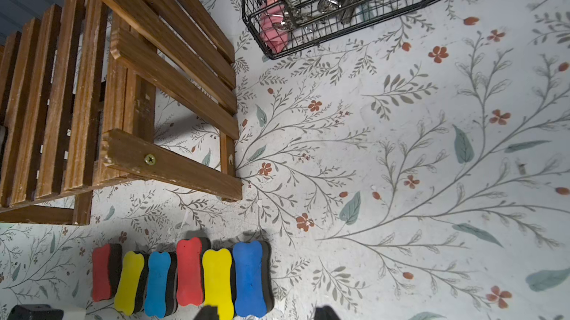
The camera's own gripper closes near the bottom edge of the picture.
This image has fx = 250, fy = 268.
**What depth would a depth sensor at the camera report for the red eraser at (x=105, y=254)? Report lengths in metres. Tell me briefly.**
0.350 m, roughly.

**Is the blue eraser at (x=160, y=300) less than 0.1 m from where the fingers end? (yes/no)**
no

**Advance the TCP 0.08 m along its approach direction: would it remain short of the yellow eraser at (x=217, y=261)? (yes/no)**
yes

**sideways move needed to align with the yellow eraser at (x=217, y=261)? Report lengths in metres. Tell me briefly.**
0.059 m left or so.

**how much do we shift the wrist sideways to center the fingers on the red eraser at (x=105, y=254)
Report lengths in metres. Reply in plain English.**
0.234 m left to line up with the red eraser at (x=105, y=254).

